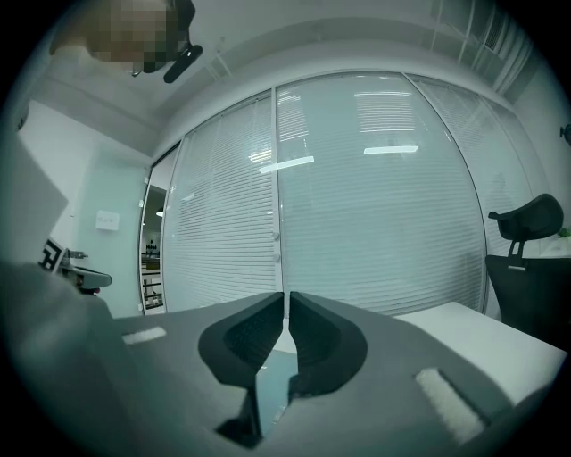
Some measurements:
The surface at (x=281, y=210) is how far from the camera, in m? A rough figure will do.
approx. 0.62 meters
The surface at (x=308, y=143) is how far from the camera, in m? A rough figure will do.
approx. 0.63 meters
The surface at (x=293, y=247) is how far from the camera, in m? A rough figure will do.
approx. 0.58 meters
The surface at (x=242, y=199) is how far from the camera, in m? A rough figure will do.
approx. 0.71 meters
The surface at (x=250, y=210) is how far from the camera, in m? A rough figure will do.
approx. 0.68 meters
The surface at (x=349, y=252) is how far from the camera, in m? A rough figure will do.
approx. 0.51 meters
